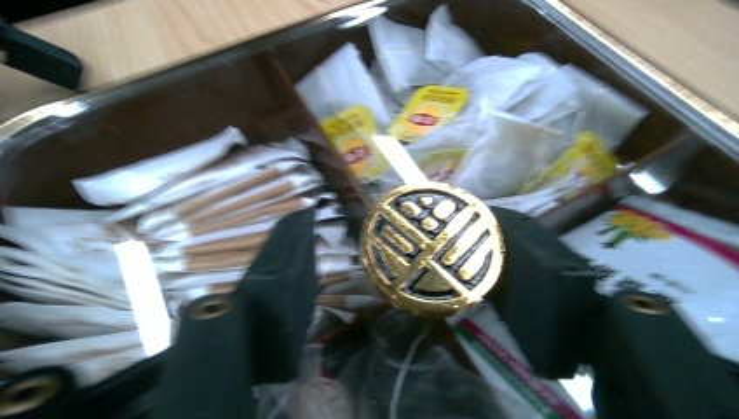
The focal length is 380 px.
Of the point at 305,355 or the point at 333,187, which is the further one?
the point at 333,187

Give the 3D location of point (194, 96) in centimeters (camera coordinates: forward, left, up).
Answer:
(16.7, 7.7, 5.0)

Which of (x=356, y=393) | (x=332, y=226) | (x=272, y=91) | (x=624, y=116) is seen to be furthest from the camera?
(x=272, y=91)

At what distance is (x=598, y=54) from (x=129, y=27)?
0.998 ft

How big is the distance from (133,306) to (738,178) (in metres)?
0.210

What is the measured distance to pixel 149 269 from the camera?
0.126 metres

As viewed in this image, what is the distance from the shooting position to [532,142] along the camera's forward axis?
0.149 metres

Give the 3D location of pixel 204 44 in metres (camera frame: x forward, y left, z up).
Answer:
(0.262, 0.114, 0.115)

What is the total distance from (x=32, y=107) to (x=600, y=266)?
31.9 centimetres

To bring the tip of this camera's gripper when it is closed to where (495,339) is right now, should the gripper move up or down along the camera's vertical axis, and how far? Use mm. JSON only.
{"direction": "down", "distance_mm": 35}

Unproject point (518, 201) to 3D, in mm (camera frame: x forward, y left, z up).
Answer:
(131, -52, 3)

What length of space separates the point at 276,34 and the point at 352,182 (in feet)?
0.264

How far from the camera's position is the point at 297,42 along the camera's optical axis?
172 mm

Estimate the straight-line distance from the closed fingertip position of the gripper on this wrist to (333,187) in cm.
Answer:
4.7

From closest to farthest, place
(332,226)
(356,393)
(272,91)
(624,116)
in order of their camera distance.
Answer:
(356,393)
(332,226)
(624,116)
(272,91)

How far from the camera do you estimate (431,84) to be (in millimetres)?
174

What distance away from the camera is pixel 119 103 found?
0.153 metres

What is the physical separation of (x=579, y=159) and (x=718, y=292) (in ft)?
0.213

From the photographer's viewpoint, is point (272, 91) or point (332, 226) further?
point (272, 91)

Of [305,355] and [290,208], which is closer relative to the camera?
[305,355]

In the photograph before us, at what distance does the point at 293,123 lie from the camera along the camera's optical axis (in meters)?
0.185

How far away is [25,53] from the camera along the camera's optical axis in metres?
0.216

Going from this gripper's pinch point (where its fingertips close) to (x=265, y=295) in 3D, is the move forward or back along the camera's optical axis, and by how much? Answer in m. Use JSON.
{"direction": "back", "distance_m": 0.039}

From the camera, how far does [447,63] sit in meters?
0.181

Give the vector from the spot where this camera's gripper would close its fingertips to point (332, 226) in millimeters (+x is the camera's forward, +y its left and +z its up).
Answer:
(24, 22, 1)

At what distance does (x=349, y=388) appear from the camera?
0.100 metres
